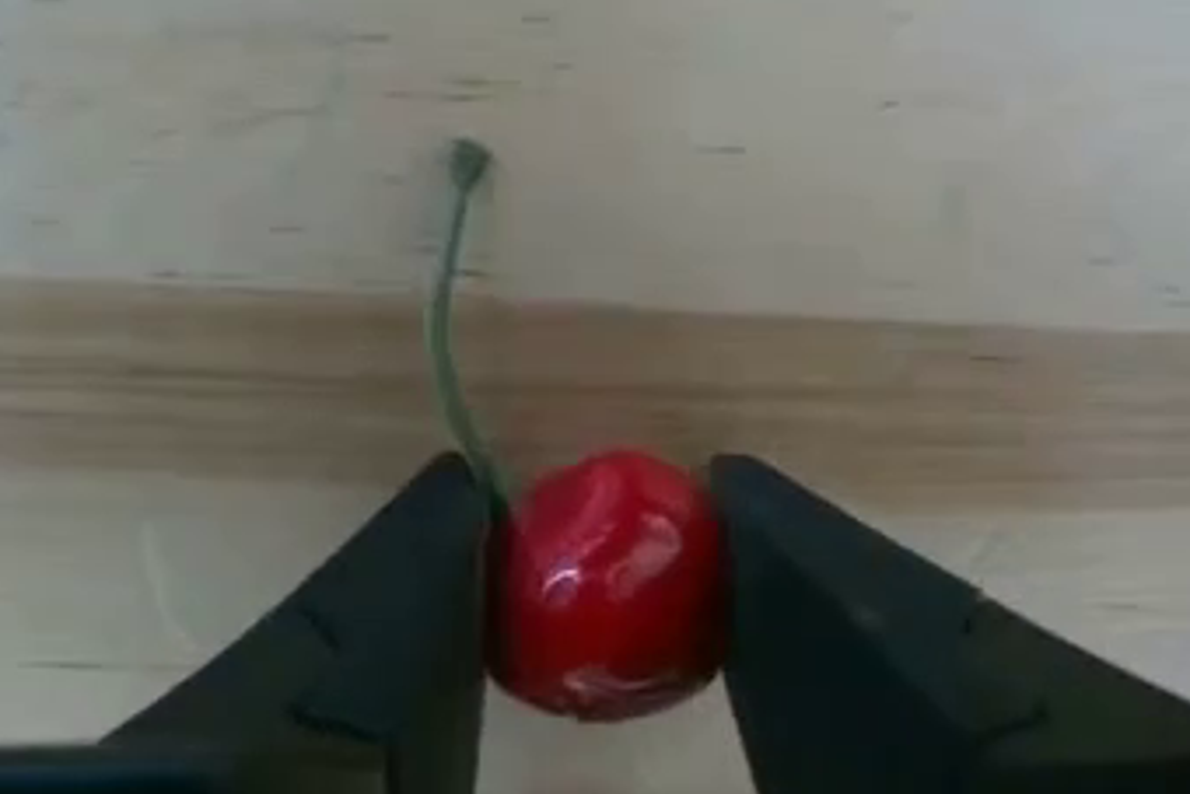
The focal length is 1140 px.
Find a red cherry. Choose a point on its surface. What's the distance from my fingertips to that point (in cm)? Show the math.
Where the fingertips would meet: pixel (626, 506), depth ≈ 10.9 cm
Red cherry: pixel (610, 540), depth ≈ 9.5 cm
Ahead = object depth - fingertip depth = 9.5 - 10.9 = -1.4 cm
Right of the fingertips ≈ -0.3 cm
Down from the fingertips ≈ 0.1 cm
Total distance = √(ahead² + right² + down²) = √((-1.4)² + (-0.3)² + 0.1²) = 1.4 cm
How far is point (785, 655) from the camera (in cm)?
8.5
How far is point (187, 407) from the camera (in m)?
0.107
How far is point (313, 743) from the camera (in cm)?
5.7
